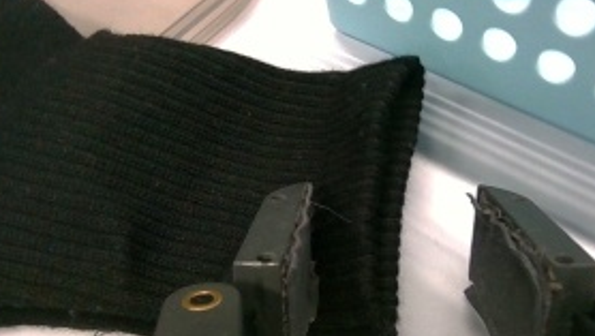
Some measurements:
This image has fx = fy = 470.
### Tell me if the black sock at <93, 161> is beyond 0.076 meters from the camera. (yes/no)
Yes.

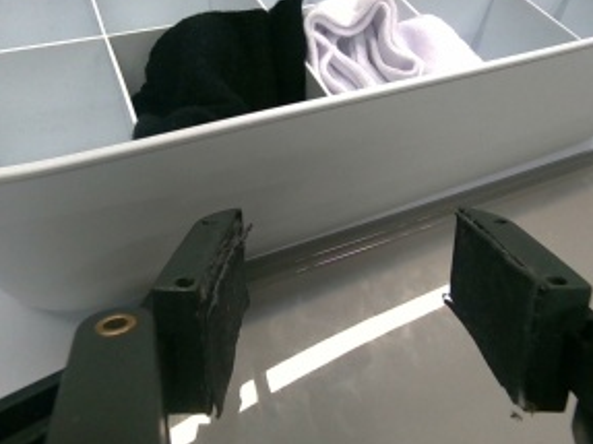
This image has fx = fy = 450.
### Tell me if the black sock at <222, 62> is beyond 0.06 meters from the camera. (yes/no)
Yes.

